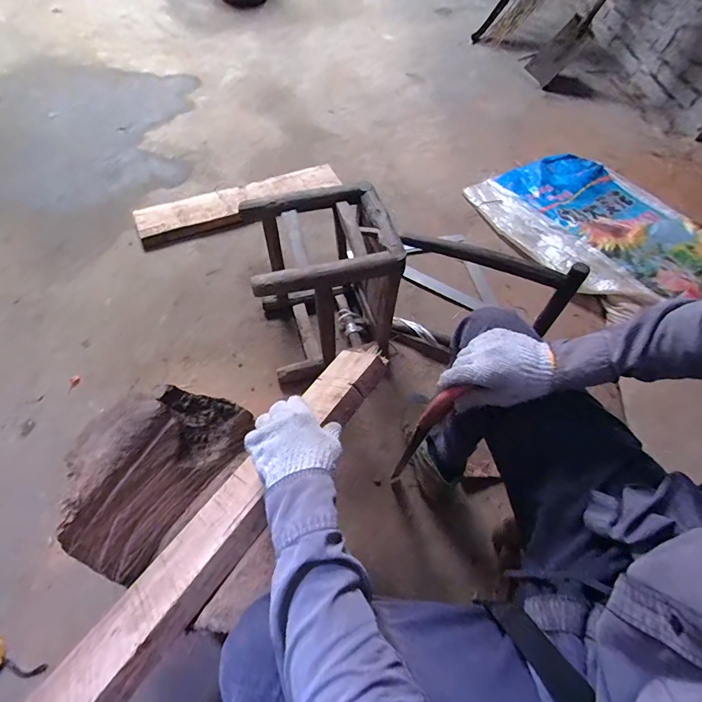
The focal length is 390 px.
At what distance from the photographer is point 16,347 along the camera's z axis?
103.0 cm

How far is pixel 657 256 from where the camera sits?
3.815 ft

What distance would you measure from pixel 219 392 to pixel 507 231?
104.3cm

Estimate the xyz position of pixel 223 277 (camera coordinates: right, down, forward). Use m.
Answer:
(-0.395, -0.229, 1.201)

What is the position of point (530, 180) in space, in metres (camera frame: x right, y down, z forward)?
(0.640, -0.606, 1.371)

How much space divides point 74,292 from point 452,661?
1.263m

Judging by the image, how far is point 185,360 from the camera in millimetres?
1061

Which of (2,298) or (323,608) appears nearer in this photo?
(323,608)

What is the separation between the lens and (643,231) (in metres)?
1.181

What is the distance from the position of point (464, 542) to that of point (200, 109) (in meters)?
1.795

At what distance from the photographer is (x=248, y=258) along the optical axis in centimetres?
120.9

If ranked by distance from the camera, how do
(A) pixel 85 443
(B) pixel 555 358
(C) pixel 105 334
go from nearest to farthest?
1. (B) pixel 555 358
2. (A) pixel 85 443
3. (C) pixel 105 334

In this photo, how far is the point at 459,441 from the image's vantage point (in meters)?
0.724

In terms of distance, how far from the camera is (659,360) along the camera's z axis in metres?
0.421

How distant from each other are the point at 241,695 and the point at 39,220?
1.595m

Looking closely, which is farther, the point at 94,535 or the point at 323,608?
the point at 94,535

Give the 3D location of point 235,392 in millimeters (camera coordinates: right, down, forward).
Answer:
(-301, 108, 1014)

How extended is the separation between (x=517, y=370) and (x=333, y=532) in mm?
291

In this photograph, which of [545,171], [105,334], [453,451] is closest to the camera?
[453,451]

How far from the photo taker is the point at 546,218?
1263mm

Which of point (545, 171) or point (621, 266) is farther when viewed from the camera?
point (545, 171)

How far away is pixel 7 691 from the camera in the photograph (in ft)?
2.255

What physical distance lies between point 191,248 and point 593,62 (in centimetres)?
188.0
